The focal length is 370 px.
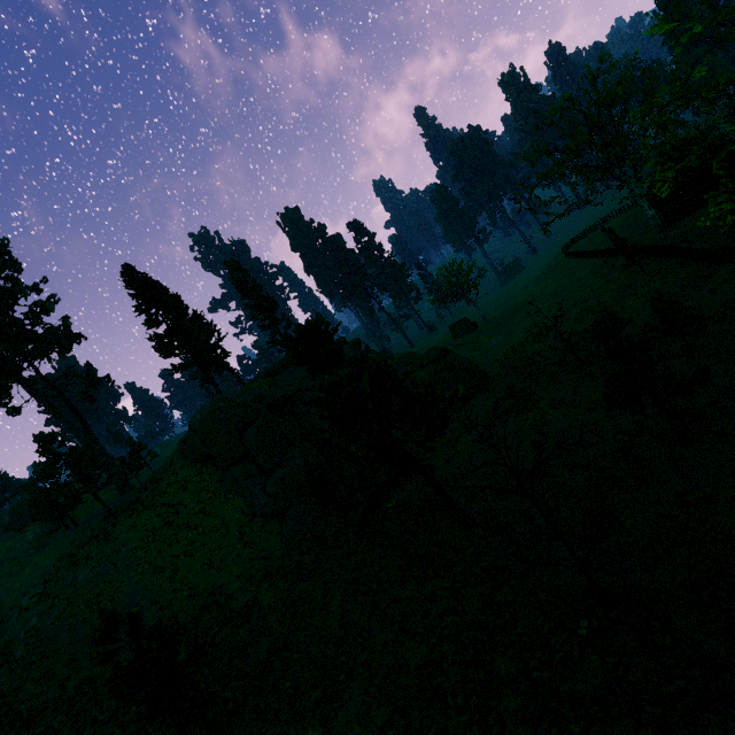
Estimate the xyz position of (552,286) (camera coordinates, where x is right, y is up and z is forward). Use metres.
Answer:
(24.98, 10.91, 49.50)

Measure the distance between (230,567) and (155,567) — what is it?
5337 millimetres

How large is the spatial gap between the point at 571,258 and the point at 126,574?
213 feet

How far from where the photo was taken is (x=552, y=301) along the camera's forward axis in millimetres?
42719

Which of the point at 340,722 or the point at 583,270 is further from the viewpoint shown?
the point at 583,270

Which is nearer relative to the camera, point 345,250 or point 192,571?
point 192,571

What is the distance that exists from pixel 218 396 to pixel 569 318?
31392 millimetres

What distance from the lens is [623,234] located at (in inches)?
2295

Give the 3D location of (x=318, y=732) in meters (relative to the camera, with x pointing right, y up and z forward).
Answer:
(-1.55, -11.56, 11.65)

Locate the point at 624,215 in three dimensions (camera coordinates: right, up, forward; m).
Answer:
(43.59, 25.84, 62.41)

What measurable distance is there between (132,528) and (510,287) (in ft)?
244

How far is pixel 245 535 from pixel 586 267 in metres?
49.8

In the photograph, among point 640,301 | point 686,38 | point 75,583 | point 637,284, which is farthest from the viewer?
point 637,284

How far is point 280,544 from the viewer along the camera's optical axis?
22938mm

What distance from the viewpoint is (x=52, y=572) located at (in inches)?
1077

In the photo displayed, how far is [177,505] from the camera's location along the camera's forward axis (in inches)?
1029

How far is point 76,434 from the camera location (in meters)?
38.4

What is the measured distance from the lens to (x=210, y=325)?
4344cm

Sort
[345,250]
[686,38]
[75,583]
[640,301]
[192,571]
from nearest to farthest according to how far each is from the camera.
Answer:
1. [686,38]
2. [192,571]
3. [75,583]
4. [640,301]
5. [345,250]

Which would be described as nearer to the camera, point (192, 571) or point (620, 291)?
point (192, 571)

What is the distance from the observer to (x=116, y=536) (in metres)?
26.7

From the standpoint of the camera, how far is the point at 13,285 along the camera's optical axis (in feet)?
130

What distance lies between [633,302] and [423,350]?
30736 mm
